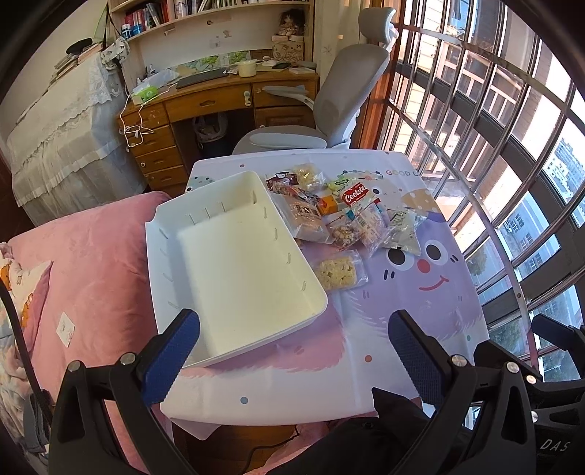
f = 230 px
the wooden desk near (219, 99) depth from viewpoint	969mm
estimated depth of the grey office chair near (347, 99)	630mm
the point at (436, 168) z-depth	622mm
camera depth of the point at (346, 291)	399mm
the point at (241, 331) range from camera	361mm
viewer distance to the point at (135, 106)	861mm
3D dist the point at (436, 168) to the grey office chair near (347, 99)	383mm
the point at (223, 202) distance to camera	476mm
